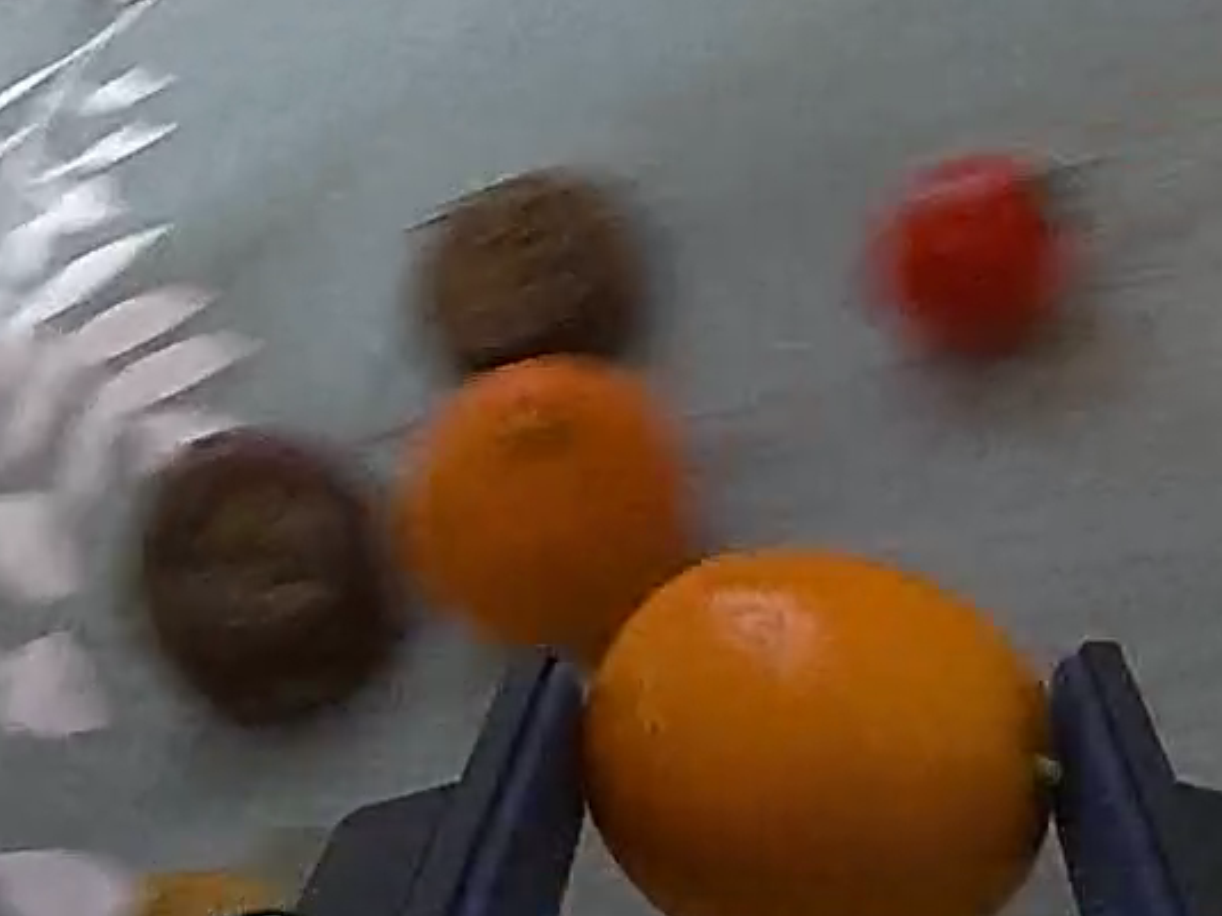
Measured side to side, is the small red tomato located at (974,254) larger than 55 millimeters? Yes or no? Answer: No.
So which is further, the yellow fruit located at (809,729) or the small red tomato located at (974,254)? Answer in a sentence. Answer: Depth comparison of the yellow fruit located at (809,729) and the small red tomato located at (974,254): the farther is the small red tomato.
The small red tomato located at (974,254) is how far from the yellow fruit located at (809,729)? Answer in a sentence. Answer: The real-world distance between the yellow fruit located at (809,729) and the small red tomato located at (974,254) is approximately 102 millimeters.
